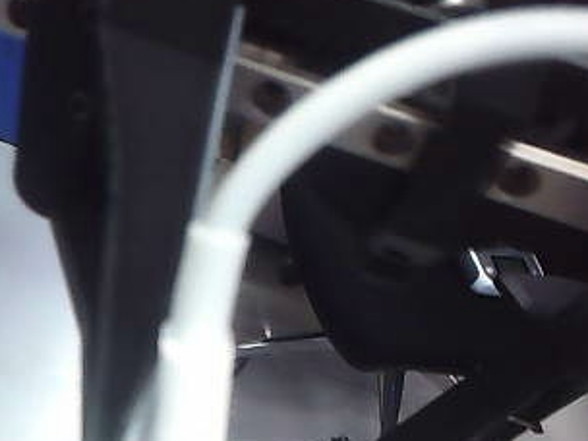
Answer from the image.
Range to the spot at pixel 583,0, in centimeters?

The depth is 12.2 cm.

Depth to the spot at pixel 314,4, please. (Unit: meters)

The spot at pixel 314,4 sits about 0.114 m away.

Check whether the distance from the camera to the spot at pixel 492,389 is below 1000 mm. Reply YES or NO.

YES.

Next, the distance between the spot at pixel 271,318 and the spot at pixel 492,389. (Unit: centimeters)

About 145.0 cm apart.

